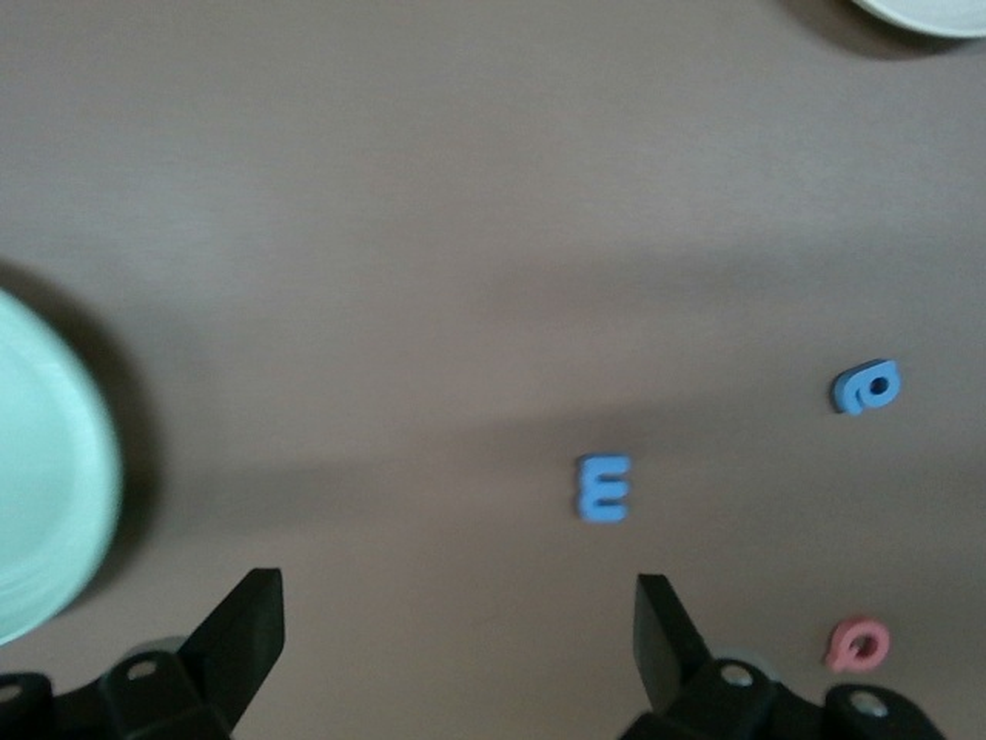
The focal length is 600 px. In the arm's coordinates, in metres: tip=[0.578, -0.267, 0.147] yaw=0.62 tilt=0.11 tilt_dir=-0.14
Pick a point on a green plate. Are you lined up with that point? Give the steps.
Green plate: pixel (59, 450)
Where the gripper would land: (454, 446)
Gap right in the image: about -0.193 m
Gap up in the image: about 0.008 m
Image right, in the arm's axes = (cos(yaw), sin(yaw)) = (cos(0.62), sin(0.62)) = (0.814, 0.581)
Image up, in the arm's axes = (-sin(yaw), cos(yaw)) = (-0.581, 0.814)
Move = gap right * image right + gap up * image up = -0.193 * (0.814, 0.581) + 0.008 * (-0.581, 0.814) = (-0.162, -0.106) m
Target = tip + move = (0.578, -0.267) + (-0.162, -0.106) = (0.416, -0.373) m
Distance to move = sqrt((-0.162)^2 + (-0.106)^2) = 0.194 m
Lined up (within 0.02 m)? 0.194 >= 0.02, so no
